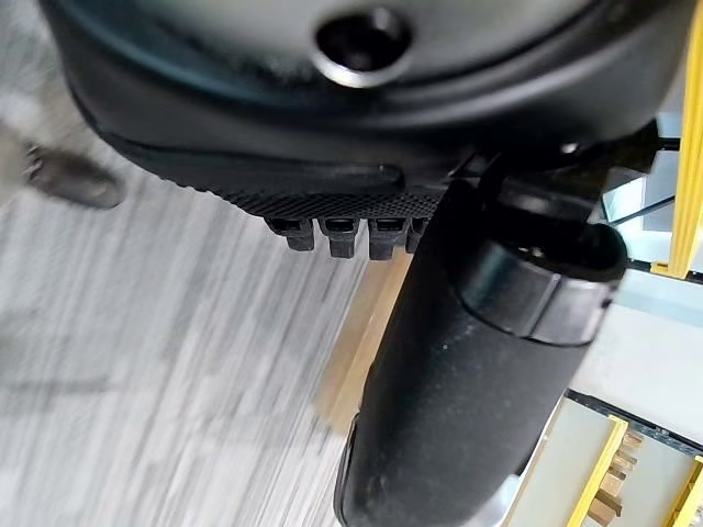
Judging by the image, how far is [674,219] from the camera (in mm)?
846

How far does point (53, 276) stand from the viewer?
0.492 meters

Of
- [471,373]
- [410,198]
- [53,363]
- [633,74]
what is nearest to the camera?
[633,74]

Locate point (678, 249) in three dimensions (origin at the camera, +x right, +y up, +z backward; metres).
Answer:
(0.897, 0.089, -0.979)

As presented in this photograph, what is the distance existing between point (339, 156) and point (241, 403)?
2.874 feet

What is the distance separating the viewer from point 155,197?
0.547 m

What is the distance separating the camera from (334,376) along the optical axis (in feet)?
3.036

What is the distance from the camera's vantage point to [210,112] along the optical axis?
0.048 meters

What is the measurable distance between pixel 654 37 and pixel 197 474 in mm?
1002

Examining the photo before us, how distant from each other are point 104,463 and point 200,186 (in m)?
0.830

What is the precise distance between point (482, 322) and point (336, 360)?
905 millimetres

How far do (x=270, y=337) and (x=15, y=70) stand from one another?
23.79 inches

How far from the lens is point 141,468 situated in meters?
0.695

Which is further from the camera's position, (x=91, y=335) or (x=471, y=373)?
(x=91, y=335)

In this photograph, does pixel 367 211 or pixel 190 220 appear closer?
pixel 367 211

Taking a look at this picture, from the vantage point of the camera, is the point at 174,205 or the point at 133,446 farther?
the point at 133,446

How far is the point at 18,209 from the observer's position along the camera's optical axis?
0.439 metres

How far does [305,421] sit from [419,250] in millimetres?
1048

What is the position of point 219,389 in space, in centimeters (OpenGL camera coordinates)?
(-33.9, -24.6, -75.7)

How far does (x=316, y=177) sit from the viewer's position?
6.4 centimetres

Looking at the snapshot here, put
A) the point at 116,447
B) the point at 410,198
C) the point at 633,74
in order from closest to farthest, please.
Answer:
the point at 633,74 → the point at 410,198 → the point at 116,447

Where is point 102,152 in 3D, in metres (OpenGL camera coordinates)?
(-0.386, 0.185, -0.481)

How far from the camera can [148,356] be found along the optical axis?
627mm
